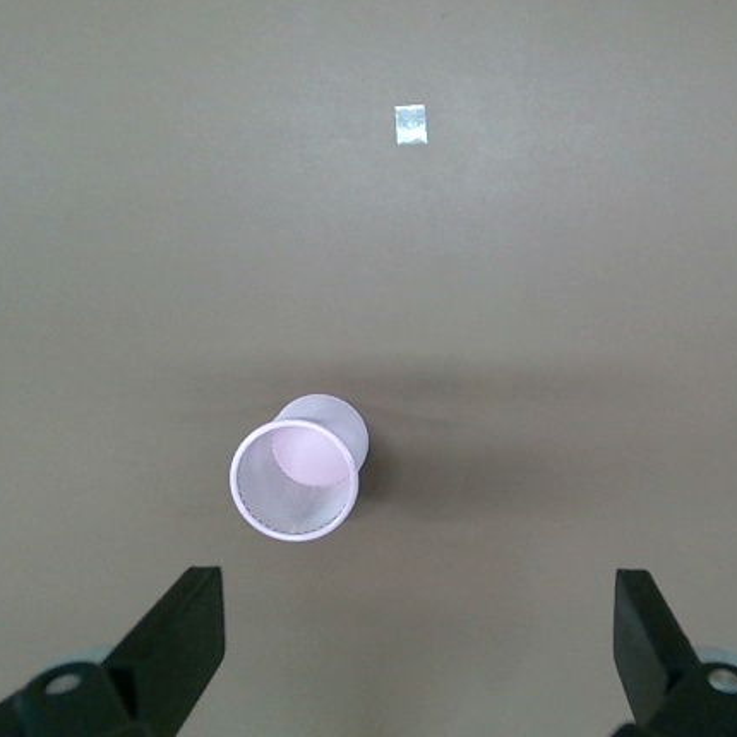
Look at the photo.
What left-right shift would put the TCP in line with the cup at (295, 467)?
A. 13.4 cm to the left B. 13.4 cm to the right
A
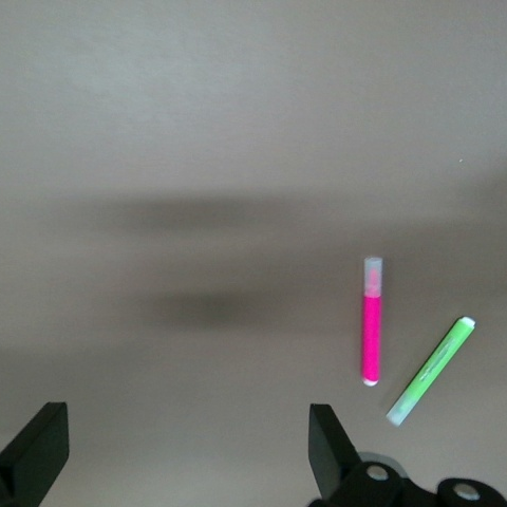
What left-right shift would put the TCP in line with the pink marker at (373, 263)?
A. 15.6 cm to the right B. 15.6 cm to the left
A
